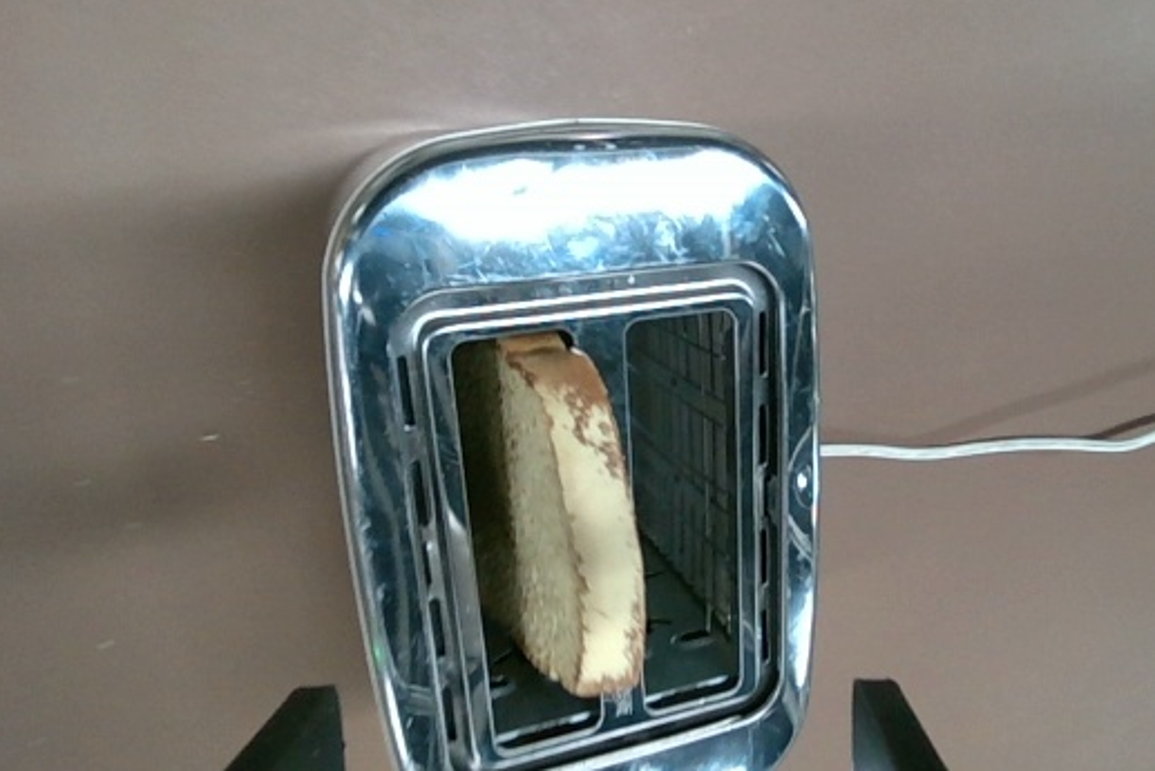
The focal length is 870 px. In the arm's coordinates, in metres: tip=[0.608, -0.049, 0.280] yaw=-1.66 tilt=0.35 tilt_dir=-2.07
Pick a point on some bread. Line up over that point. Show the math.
Bread: at (552, 515)
Where the gripper would land: (499, 488)
Error right in the image ≈ 0.009 m
Error up in the image ≈ 0.005 m (as if seen from straight overhead; perspective puts the point's pixel below the landing spot)
Image right, in the arm's axes = (cos(yaw), sin(yaw)) = (cos(-1.66), sin(-1.66)) = (-0.089, -0.996)
Image up, in the arm's axes = (-sin(yaw), cos(yaw)) = (0.996, -0.089)
Move = error right · image right + error up · image up = 0.009 · (-0.089, -0.996) + 0.005 · (0.996, -0.089) = (0.004, -0.009) m
Goal = tip + move = (0.608, -0.049) + (0.004, -0.009) = (0.612, -0.058) m
Distance to move = √(0.004² + (-0.009)²) = 0.010 m
Lined up before the move (within 0.02 m)? 0.010 < 0.02, so yes
